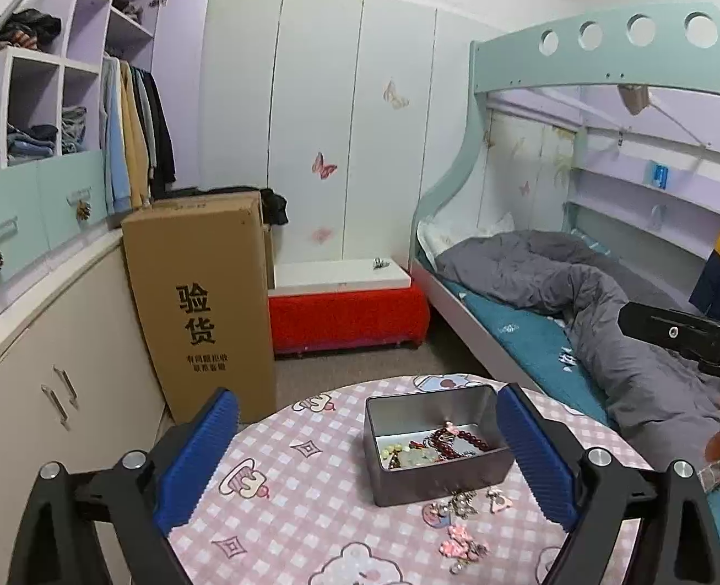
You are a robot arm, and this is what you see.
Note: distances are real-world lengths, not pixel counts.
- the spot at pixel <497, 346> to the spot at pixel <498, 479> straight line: 88 cm
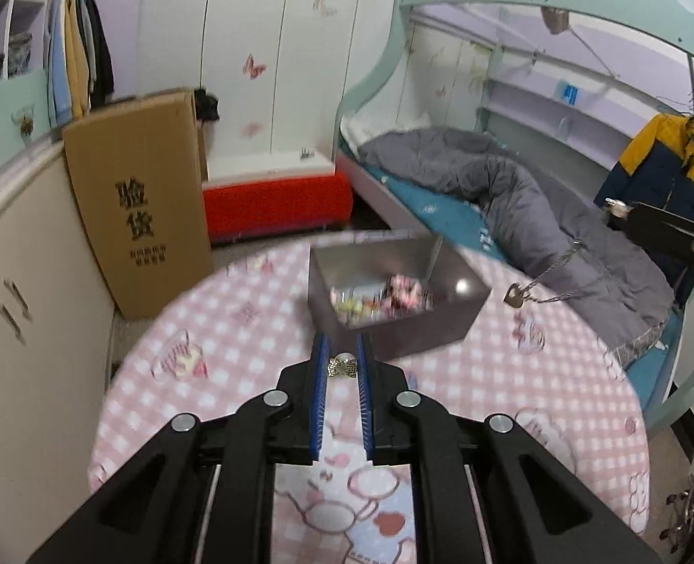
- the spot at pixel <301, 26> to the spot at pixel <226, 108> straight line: 59 cm
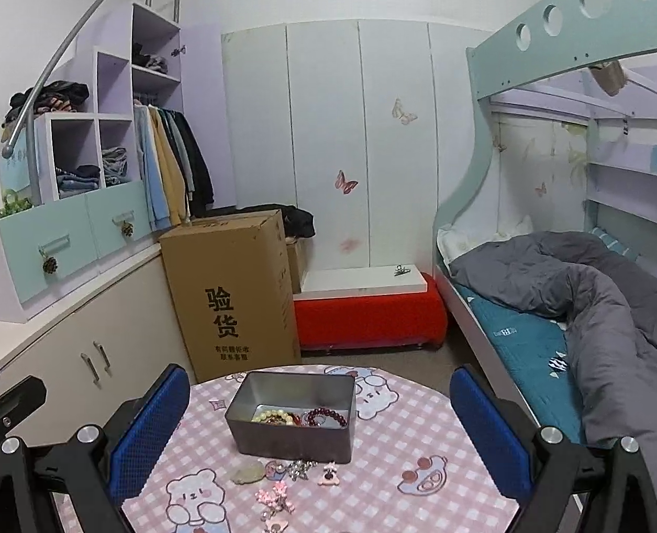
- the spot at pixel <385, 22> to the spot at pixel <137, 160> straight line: 147 cm
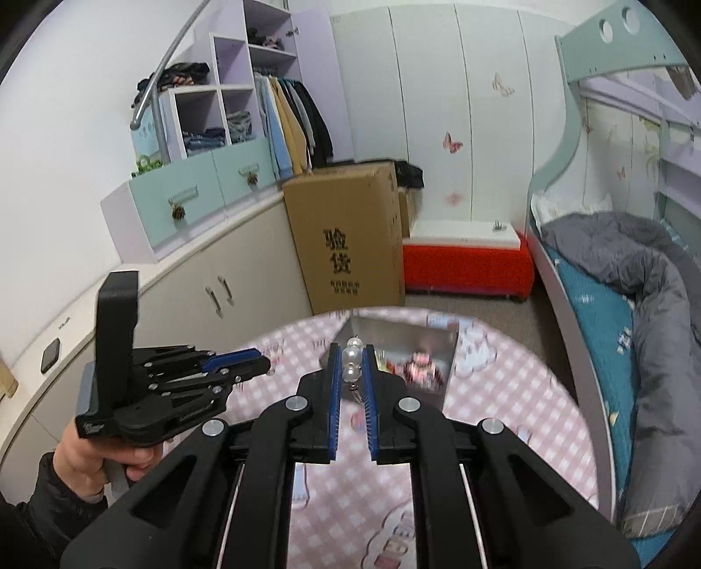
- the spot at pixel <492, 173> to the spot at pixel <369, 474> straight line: 166 cm
